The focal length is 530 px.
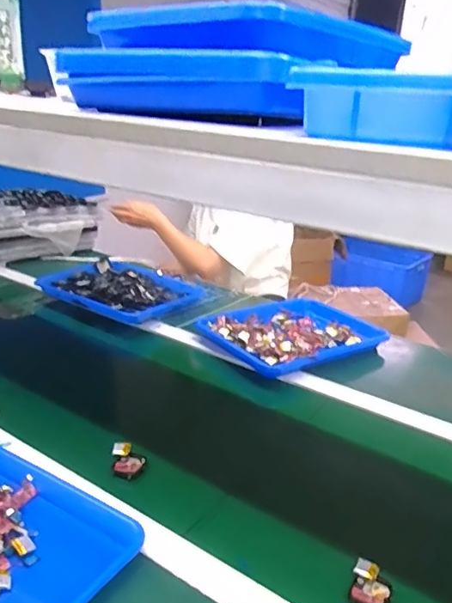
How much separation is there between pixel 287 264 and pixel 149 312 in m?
0.525

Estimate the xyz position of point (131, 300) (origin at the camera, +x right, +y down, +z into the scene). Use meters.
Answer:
(-0.194, -0.001, 1.097)

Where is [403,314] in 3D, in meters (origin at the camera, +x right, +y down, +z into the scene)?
(0.767, 0.062, 2.312)

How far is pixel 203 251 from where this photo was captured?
4.466 feet

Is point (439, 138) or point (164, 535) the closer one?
point (439, 138)

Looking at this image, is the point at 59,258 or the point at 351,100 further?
the point at 59,258

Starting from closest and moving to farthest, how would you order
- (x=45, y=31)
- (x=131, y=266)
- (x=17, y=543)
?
(x=17, y=543) < (x=45, y=31) < (x=131, y=266)

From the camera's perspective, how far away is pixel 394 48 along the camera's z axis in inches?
21.00

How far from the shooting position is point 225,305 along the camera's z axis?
121.4 centimetres

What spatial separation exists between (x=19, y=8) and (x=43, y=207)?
0.524 m

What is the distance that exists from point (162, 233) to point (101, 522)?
0.929m

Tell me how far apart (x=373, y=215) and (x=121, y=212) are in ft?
3.697

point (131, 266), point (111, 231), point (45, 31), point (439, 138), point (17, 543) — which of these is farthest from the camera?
point (111, 231)

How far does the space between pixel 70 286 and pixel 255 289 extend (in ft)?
1.613

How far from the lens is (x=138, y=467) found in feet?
2.142

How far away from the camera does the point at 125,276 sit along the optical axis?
4.019 feet

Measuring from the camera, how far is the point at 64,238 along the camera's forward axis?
4.702 feet

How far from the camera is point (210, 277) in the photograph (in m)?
1.359

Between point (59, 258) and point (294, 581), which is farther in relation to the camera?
point (59, 258)

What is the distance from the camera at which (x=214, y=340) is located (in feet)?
3.239

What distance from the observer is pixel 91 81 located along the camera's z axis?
500 millimetres

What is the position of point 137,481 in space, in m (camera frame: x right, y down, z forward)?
(-0.110, 0.224, 0.641)

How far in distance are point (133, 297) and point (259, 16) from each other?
2.310 ft
